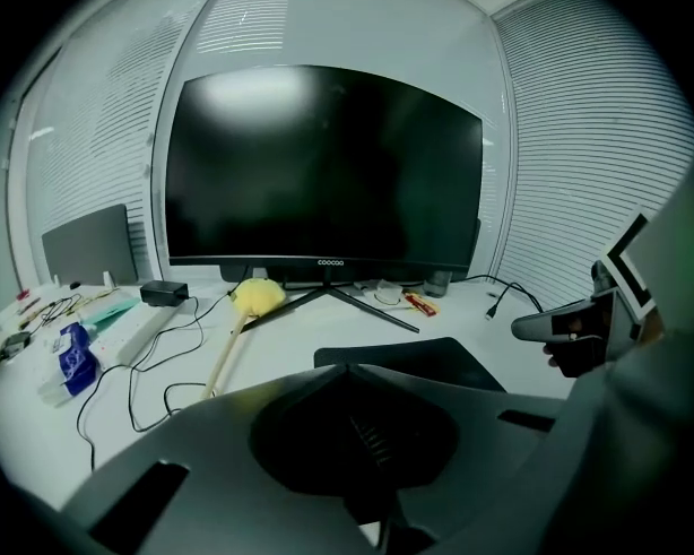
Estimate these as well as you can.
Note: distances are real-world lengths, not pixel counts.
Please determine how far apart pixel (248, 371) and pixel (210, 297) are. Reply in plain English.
The 3D distance between pixel (248, 371) and pixel (210, 297) comes to 239 millimeters.
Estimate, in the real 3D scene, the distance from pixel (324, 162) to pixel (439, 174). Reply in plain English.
The Euclidean distance from pixel (324, 162) to pixel (439, 174) measures 204 millimeters.
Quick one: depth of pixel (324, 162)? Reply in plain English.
The range from the camera to pixel (324, 162) is 230 millimeters.
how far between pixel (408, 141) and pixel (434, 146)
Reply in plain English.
The estimated distance from pixel (434, 146) to pixel (408, 141) is 54 millimeters.
